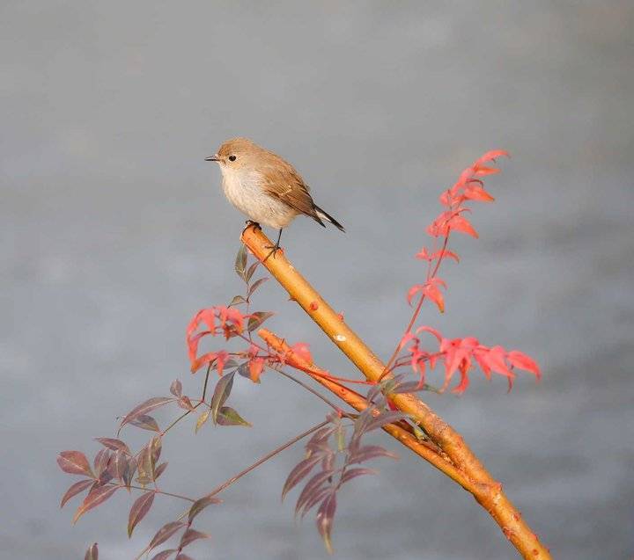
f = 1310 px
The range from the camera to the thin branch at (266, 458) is 84.3 cm.
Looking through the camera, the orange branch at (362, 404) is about 87.4 cm away.
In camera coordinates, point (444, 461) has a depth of 87.0 cm.
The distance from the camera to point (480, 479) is 87.6 cm.
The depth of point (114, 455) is 87.4 cm.
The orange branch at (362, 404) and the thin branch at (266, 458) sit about 7.7 cm from each other.
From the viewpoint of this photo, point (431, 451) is 87.2 cm away.
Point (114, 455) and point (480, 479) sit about 24.5 cm from each other.
